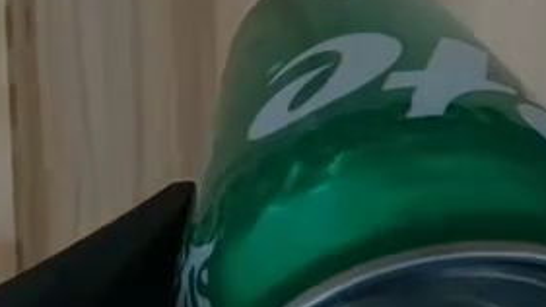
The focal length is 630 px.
Could you estimate how far the green can at column 397, row 214 is from the camera? Roughly is fine. Answer in a sentence.
=> The green can at column 397, row 214 has a depth from the camera of 0.06 meters.
what is distance between the point at column 506, row 28 and the green can at column 397, row 214
Roughly is fine. Answer in a sentence.
=> The point at column 506, row 28 and the green can at column 397, row 214 sit about 0.32 meters from each other.
From this vantage point, how far off is the point at column 273, row 102? Roughly is fine. Answer in a sentence.
=> From the lens, the point at column 273, row 102 is about 0.08 meters away.
which is deeper the point at column 298, row 67 or the point at column 271, row 253
Answer in a sentence.
=> Of the point at column 298, row 67 and the point at column 271, row 253, the one sitting further away is the point at column 298, row 67.
Out of the point at column 307, row 191 and the point at column 171, row 160, which one is the farther away? Answer in a sentence.
=> In terms of distance to the camera, between the point at column 307, row 191 and the point at column 171, row 160 the larger belongs to the point at column 171, row 160.
